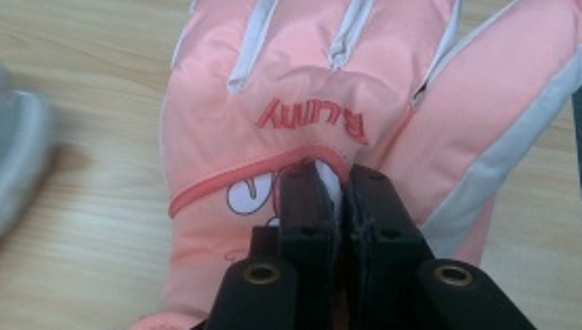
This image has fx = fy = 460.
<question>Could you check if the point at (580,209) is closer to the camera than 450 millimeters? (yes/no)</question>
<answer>Yes.</answer>
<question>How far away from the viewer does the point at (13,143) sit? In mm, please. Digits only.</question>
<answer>184</answer>
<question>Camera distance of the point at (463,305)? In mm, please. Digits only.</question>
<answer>65</answer>
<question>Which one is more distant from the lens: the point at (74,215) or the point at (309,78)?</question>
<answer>point at (74,215)</answer>
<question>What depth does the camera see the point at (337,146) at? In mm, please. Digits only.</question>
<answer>128</answer>
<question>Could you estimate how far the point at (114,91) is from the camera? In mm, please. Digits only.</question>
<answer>234</answer>
